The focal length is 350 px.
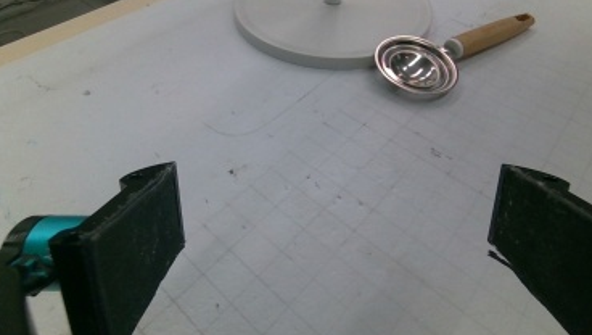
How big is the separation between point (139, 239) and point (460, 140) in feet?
0.81

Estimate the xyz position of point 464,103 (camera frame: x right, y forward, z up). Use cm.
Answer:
(13.9, 28.5, 5.2)

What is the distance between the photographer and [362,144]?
257 mm

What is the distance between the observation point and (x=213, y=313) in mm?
184

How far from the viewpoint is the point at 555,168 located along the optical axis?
0.24m

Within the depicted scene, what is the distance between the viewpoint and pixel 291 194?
0.752ft

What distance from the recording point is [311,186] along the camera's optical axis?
0.766ft

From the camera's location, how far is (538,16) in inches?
14.70

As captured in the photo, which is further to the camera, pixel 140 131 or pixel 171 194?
pixel 140 131

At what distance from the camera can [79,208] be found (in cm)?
22.3

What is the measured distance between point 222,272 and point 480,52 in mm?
307

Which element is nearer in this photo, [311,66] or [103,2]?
[311,66]

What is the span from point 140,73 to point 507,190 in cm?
30.4

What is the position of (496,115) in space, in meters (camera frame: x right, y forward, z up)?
(0.161, 0.277, 0.042)

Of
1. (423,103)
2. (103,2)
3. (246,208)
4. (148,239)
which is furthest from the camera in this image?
(103,2)

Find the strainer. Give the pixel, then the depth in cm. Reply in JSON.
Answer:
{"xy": [415, 66], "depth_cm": 29.9}

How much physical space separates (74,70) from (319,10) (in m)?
0.24

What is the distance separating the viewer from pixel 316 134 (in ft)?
0.86
